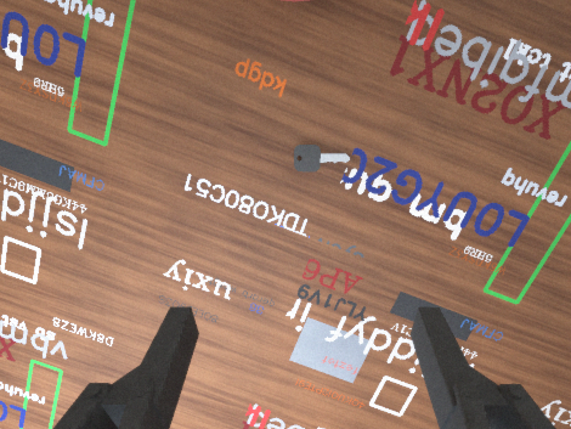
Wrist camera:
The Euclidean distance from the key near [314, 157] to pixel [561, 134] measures 7.4 inches.
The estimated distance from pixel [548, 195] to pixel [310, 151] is 7.5 inches.
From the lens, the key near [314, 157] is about 10.5 inches away.
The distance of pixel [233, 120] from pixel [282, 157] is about 1.9 inches.
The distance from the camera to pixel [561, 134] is 9.6 inches.
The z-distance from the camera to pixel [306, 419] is 12.6 inches.
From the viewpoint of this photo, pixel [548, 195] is 10.0 inches away.
